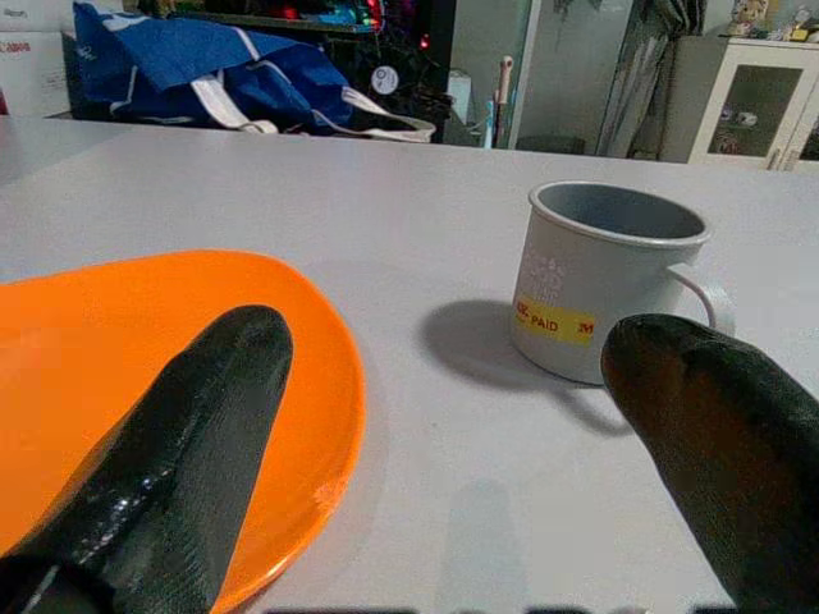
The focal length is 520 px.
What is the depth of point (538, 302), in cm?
24.7
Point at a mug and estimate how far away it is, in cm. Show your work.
Position in the image: (607, 296)
Opposite edges: (518, 272), (729, 304)
Span in pixels = sqrt((729 - 518)**2 + (304 - 272)**2) = 213 px
True span ~ 9.1 cm
Depth = focal length * true span / span in pixels = 520 * 9.1 / 213 = 22.2 cm
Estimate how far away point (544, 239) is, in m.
0.24
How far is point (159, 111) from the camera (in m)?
0.73
